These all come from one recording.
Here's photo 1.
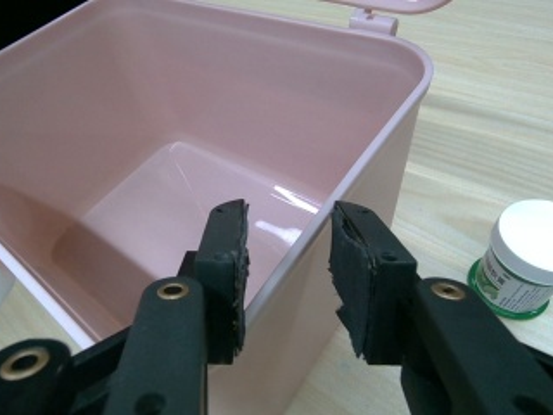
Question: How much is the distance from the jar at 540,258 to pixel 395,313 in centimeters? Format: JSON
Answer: {"result_cm": 13.3}

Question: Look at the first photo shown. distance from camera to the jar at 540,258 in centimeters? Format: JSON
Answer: {"result_cm": 16.9}

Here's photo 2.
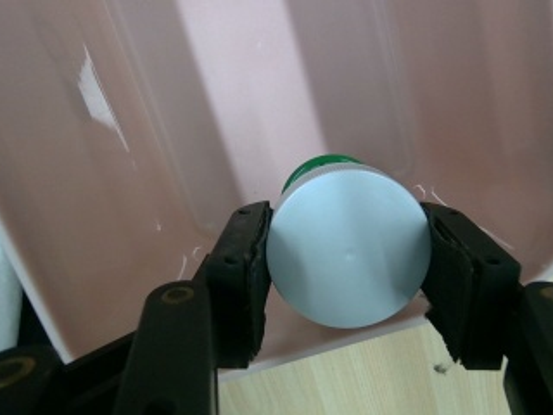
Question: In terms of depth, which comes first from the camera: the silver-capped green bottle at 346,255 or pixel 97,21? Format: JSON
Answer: {"result": "silver-capped green bottle at 346,255"}

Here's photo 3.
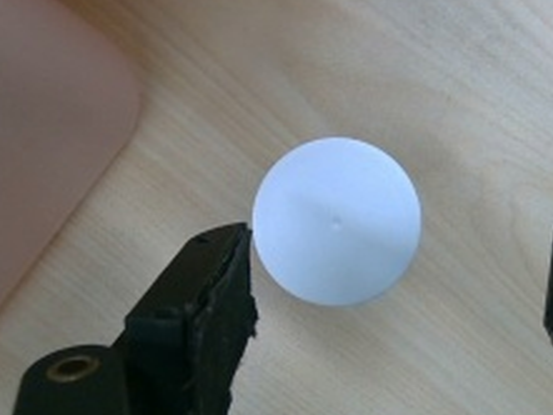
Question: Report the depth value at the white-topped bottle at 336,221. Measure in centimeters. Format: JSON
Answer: {"result_cm": 12.7}

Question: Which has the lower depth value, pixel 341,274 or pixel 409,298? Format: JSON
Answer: {"result": "pixel 341,274"}

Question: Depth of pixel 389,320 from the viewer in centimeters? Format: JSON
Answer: {"result_cm": 18.0}

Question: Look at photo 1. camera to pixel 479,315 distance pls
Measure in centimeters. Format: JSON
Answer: {"result_cm": 6.3}

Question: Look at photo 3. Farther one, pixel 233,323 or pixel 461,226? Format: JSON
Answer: {"result": "pixel 461,226"}

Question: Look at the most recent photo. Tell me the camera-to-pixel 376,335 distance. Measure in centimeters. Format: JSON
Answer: {"result_cm": 18.1}

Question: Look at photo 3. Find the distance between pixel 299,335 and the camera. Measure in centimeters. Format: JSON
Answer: {"result_cm": 18.4}

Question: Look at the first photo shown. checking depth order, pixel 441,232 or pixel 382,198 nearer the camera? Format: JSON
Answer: {"result": "pixel 382,198"}

